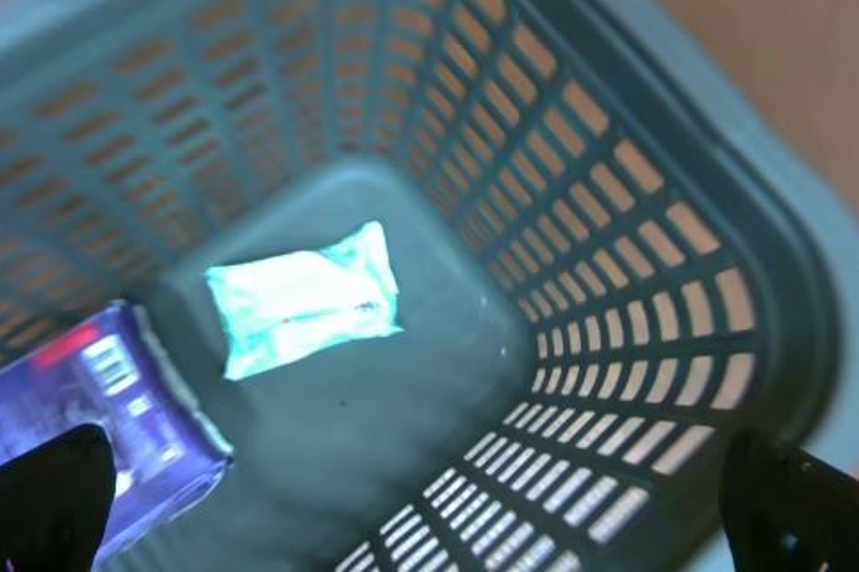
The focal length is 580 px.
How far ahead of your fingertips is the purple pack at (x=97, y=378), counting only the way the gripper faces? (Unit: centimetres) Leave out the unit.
20.5
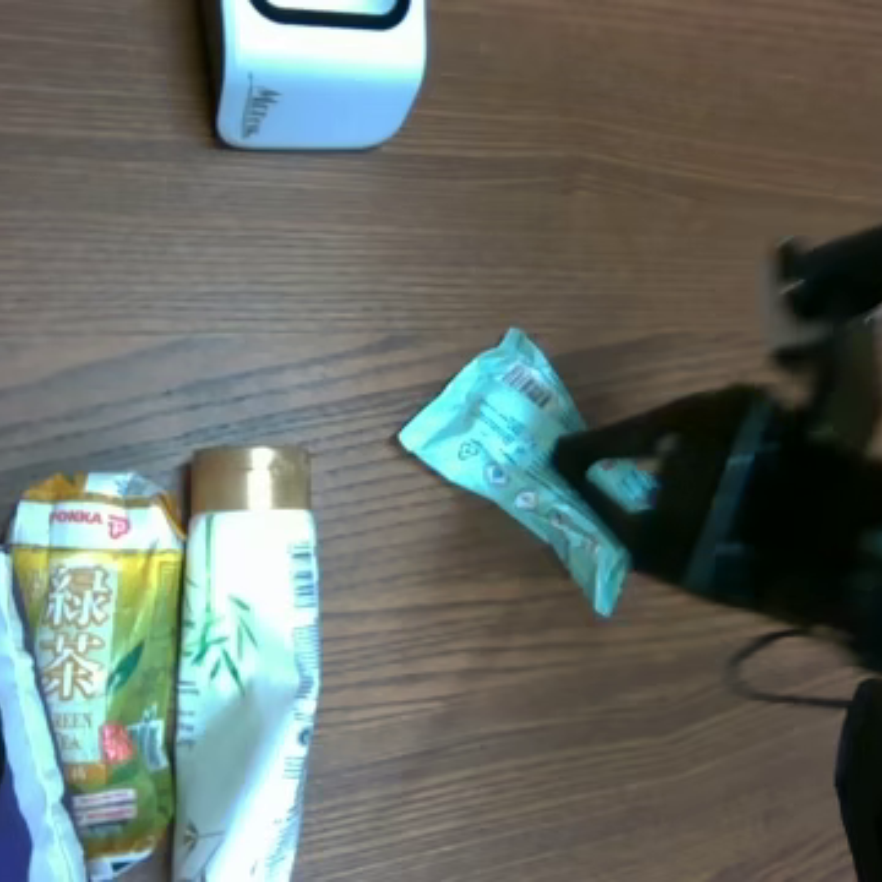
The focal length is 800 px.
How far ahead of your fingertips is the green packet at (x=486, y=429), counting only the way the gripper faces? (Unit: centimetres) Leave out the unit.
27.3
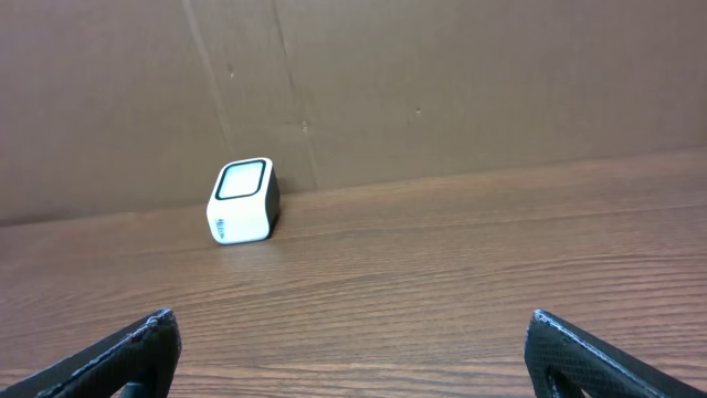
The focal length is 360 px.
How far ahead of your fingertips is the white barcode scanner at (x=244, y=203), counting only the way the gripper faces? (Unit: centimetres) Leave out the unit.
38.9
